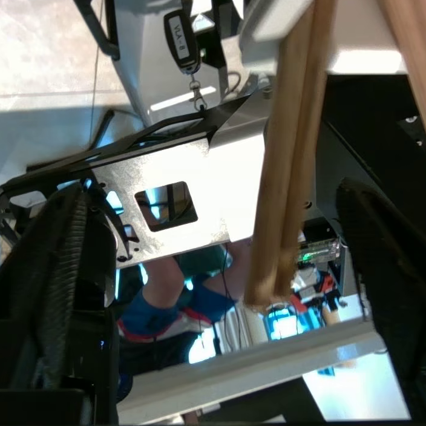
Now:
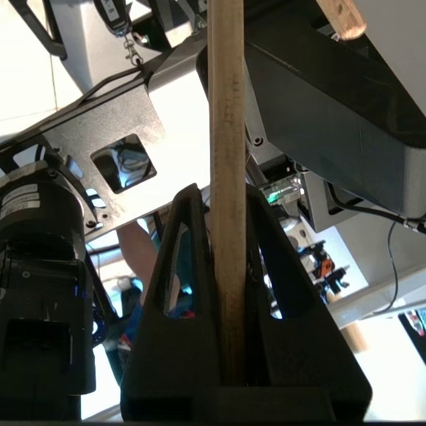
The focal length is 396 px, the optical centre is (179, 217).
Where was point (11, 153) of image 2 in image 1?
[57, 182]
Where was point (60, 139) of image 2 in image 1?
[108, 176]
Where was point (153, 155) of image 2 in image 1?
[197, 204]
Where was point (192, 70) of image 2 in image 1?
[258, 134]
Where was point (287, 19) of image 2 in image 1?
[371, 105]
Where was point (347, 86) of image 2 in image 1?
out of view
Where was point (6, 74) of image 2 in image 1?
[50, 53]
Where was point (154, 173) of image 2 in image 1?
[194, 218]
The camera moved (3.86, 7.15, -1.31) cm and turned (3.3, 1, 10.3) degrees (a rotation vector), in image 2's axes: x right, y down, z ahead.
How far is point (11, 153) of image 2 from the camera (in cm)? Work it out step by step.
In image 1: (57, 182)
Lens distortion: small
Without the rotation = (57, 182) rotated by (-3.3, -1, -10.3) degrees = (47, 228)
Shift in y = 228 − 153 = 75 px
Pixels from centre = 228 − 217 = 11 px
Depth = (focal length × move down − pixels from centre × move ahead) / shift = (396 × 7.15 − 11 × (-1.31)) / 75 = (2831.4 − (-14.41)) / 75 = 2845.81 / 75 = 37.9 cm
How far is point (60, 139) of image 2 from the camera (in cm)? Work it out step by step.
In image 1: (108, 176)
Lens distortion: small
Without the rotation = (108, 176) rotated by (-3.3, -1, -10.3) degrees = (97, 213)
Shift in y = 213 − 139 = 74 px
Pixels from centre = 213 − 217 = -4 px
Depth = (focal length × move down − pixels from centre × move ahead) / shift = (396 × 7.15 − (-4) × (-1.31)) / 74 = (2831.4 − 5.24) / 74 = 2826.16 / 74 = 38.2 cm
